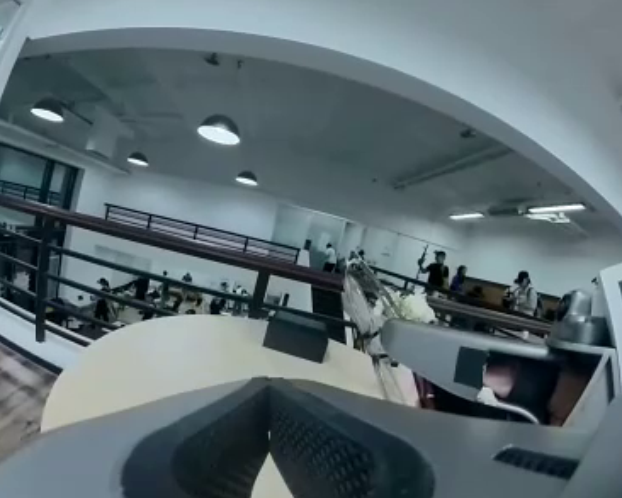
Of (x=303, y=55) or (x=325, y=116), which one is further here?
(x=325, y=116)

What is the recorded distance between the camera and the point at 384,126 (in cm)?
412.4

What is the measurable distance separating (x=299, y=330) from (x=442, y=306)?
874 millimetres

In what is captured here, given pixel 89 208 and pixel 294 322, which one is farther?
pixel 89 208

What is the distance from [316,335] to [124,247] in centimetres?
673.3

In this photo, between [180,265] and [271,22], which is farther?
[180,265]

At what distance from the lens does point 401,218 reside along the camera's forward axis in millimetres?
6626

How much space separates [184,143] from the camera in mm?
5365

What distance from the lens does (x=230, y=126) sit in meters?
2.501

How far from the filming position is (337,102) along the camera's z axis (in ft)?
12.102

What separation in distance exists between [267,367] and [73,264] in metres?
6.332

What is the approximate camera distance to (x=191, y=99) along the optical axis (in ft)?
12.650

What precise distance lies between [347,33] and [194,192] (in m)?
5.640

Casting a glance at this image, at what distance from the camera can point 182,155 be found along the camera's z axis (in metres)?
5.386

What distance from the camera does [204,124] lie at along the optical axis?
2.401 metres

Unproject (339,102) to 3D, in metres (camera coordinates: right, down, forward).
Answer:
(0.482, -2.236, 3.684)

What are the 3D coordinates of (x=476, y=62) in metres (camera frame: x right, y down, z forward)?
(1.047, -1.119, 1.269)

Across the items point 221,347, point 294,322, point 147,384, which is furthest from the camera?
point 294,322

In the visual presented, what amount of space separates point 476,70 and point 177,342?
6.619 ft

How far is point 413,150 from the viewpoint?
15.521 feet

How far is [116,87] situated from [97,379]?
5230 millimetres

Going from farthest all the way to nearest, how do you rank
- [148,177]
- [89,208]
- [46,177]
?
[148,177]
[89,208]
[46,177]

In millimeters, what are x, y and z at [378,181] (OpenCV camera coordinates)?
(1714, -1706, 6416)
